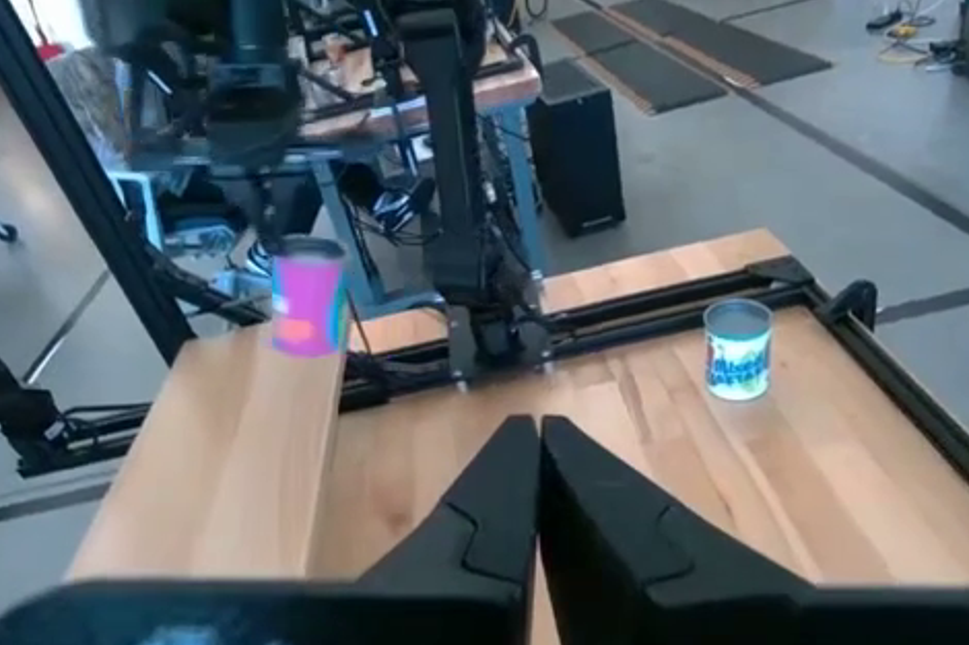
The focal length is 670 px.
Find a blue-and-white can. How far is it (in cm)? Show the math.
Position in the image: (739, 318)
Edges: (739, 299), (739, 400)
Size in the image = 400 − 299 = 101 px
True size ≈ 10.4 cm
Depth = focal length × true size ÷ size in the image = 670 × 10.4 ÷ 101 = 69.0 cm
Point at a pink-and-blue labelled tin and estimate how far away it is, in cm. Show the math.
Position in the image: (308, 262)
Edges: (309, 238), (309, 355)
Size in the image = 355 − 238 = 117 px
True size ≈ 10.4 cm
Depth = focal length × true size ÷ size in the image = 670 × 10.4 ÷ 117 = 59.6 cm
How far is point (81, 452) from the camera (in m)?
0.87
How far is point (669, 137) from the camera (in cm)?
346.9
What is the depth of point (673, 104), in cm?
375.7
